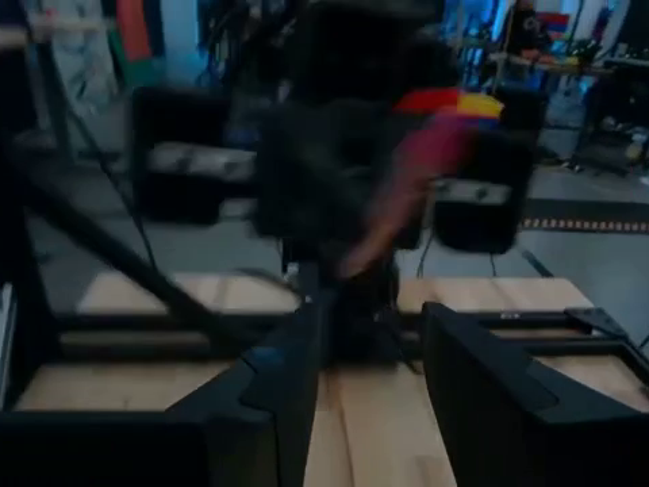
Question: Which is the more faraway one, the surface at (452,437) or the surface at (526,440)?
Answer: The surface at (452,437)

Question: Distance from camera: which is greater, the surface at (565,227) or the surface at (517,448)?
Answer: The surface at (565,227)

Question: farther from camera: the surface at (227,386) or the surface at (415,355)?
Answer: The surface at (415,355)

